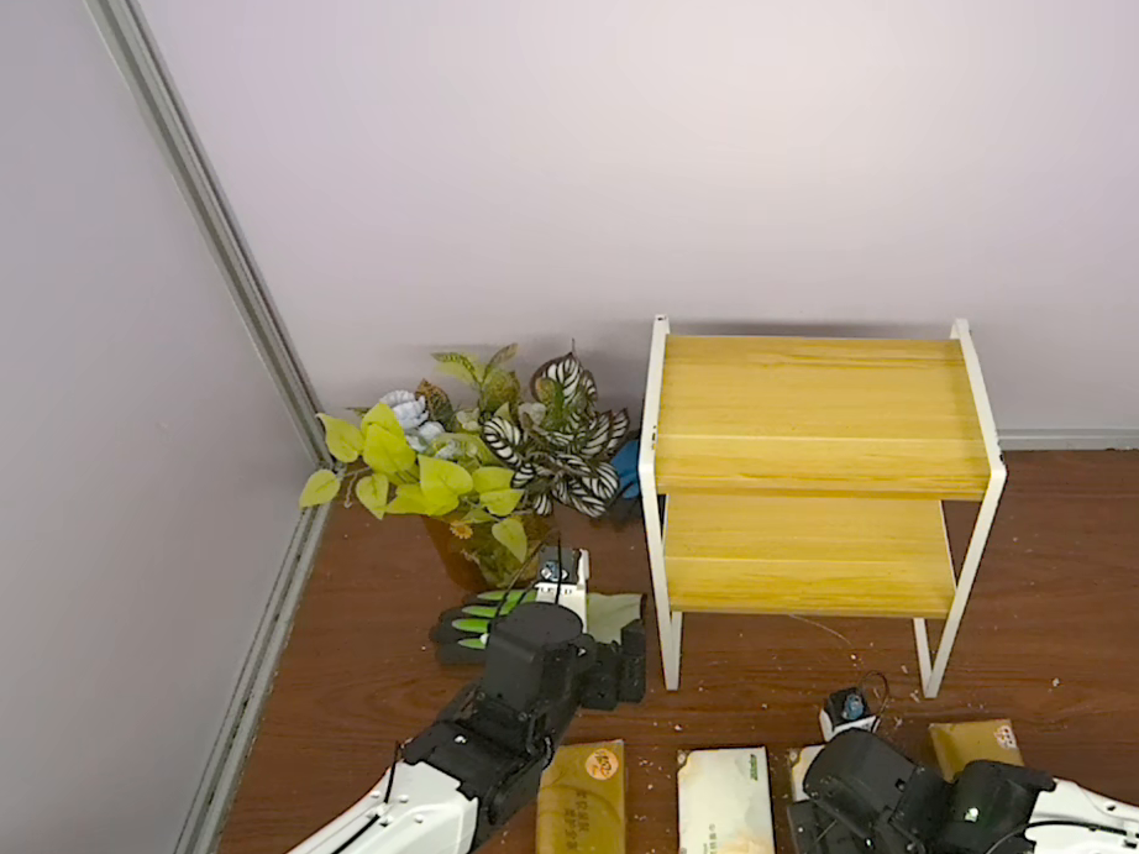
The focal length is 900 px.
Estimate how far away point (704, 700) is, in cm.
99.0
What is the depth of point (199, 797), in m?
0.98
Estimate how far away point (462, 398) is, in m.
1.00
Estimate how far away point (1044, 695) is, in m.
0.99
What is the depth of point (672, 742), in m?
0.96
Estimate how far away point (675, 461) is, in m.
0.76
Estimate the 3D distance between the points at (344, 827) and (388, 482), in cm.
45.3
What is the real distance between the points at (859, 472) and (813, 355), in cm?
16.1
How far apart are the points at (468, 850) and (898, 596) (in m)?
0.47
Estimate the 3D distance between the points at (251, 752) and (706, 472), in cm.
59.9
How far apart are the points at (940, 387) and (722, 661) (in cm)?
39.1
